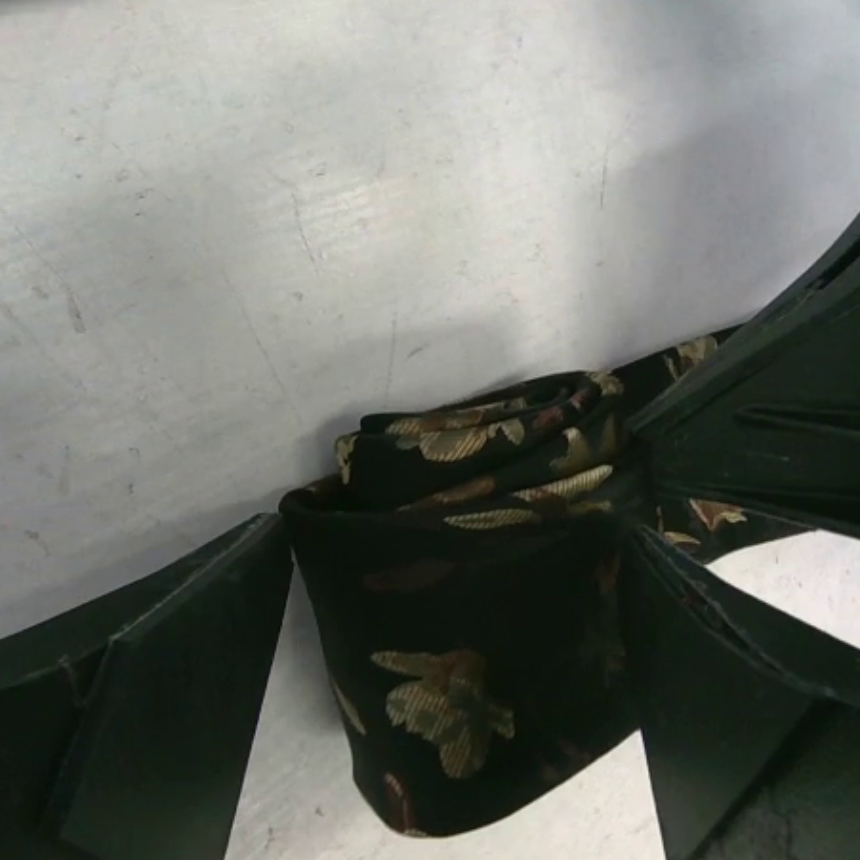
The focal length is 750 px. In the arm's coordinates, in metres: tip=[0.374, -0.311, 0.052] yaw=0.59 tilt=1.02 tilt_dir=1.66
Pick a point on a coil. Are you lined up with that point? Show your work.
Coil: at (471, 614)
Spot straight below the gripper: (451, 537)
Error right in the picture ≈ -0.006 m, ignoring height (the point only appears right of the landing spot because of the viewpoint)
Error up in the picture ≈ -0.012 m
Picture right, in the arm's axes = (cos(yaw), sin(yaw)) = (cos(0.59), sin(0.59)) = (0.831, 0.556)
Picture up, in the arm's axes = (-sin(yaw), cos(yaw)) = (-0.556, 0.831)
Move = error right · picture right + error up · picture up = -0.006 · (0.831, 0.556) + (-0.012) · (-0.556, 0.831) = (0.002, -0.013) m
New position = tip + move = (0.374, -0.311) + (0.002, -0.013) = (0.376, -0.324) m
Distance to move = √(0.002² + (-0.013)²) = 0.013 m
Lined up (within 0.02 m)? 0.013 < 0.02, so yes
